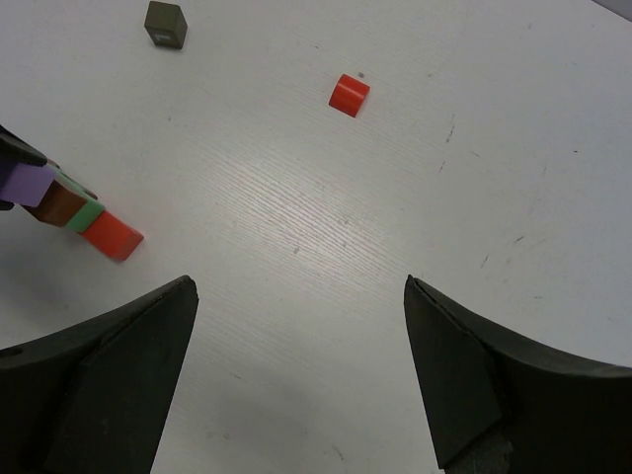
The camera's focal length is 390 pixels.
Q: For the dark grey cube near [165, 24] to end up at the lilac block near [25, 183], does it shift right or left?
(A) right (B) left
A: B
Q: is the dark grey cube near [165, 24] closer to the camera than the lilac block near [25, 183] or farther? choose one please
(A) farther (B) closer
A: A
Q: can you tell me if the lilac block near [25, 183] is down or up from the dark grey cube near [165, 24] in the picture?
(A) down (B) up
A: A
